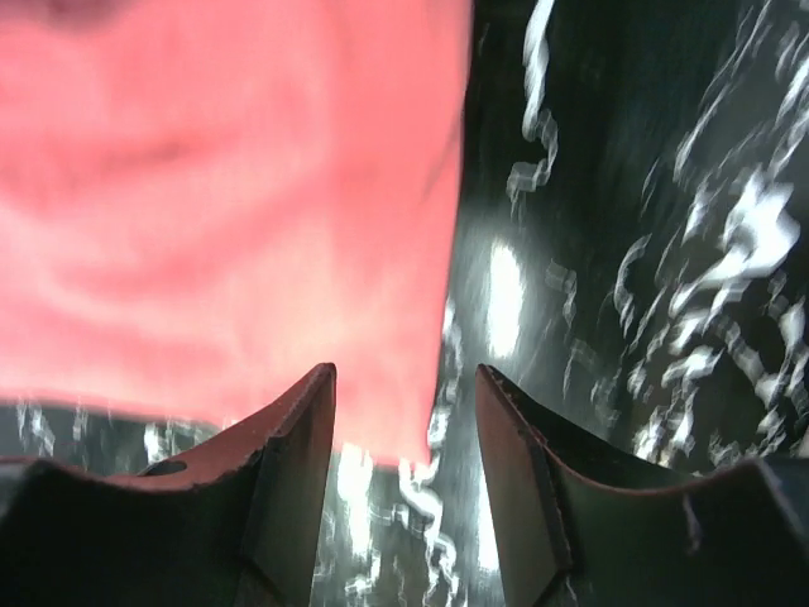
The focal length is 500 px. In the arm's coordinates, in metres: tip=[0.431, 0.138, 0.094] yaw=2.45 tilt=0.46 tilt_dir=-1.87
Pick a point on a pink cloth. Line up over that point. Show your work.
Pink cloth: pixel (231, 171)
Where the gripper would land: (436, 284)
Gap right in the image ≈ -0.082 m
Gap up in the image ≈ 0.047 m
Image right, in the arm's axes = (cos(yaw), sin(yaw)) = (cos(2.45), sin(2.45)) = (-0.770, 0.638)
Image up, in the arm's axes = (-sin(yaw), cos(yaw)) = (-0.638, -0.770)
Move = gap right · image right + gap up · image up = -0.082 · (-0.770, 0.638) + 0.047 · (-0.638, -0.770) = (0.033, -0.089) m
Target = tip + move = (0.431, 0.138) + (0.033, -0.089) = (0.464, 0.049) m
Distance to move = √(0.033² + (-0.089)²) = 0.095 m
Lined up to begin with (within 0.02 m)? 0.095 ≥ 0.02, so no
